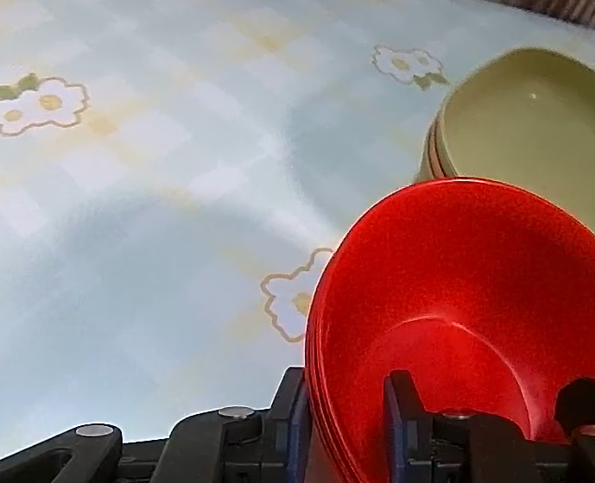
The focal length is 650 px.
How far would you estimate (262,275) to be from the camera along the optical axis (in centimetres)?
24.2

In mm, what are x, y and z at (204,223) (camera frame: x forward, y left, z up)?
(250, 36, 7)

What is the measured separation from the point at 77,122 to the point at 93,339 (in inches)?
4.06

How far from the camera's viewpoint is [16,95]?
264mm

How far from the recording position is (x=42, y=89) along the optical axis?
27.0 centimetres

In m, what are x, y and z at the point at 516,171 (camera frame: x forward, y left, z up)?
(0.309, -0.109, 0.035)

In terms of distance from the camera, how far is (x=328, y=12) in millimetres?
369

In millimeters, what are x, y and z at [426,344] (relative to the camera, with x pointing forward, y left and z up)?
(200, -40, -33)

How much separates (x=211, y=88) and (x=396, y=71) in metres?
0.110

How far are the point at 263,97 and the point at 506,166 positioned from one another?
0.124 metres

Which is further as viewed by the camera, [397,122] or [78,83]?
[397,122]

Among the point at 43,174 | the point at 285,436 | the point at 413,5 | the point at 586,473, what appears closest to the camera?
the point at 586,473

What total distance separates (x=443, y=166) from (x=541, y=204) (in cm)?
5.9

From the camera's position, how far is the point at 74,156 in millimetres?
252

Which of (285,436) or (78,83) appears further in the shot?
(78,83)

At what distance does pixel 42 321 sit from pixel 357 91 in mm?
197

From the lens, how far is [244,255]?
24.6cm

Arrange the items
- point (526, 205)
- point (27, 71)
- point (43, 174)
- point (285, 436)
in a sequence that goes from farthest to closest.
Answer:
point (27, 71) > point (43, 174) > point (526, 205) > point (285, 436)

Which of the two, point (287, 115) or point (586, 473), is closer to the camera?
point (586, 473)

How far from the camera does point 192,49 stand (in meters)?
0.313

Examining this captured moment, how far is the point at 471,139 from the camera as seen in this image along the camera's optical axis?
0.298m

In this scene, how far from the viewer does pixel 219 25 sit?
33.3 cm
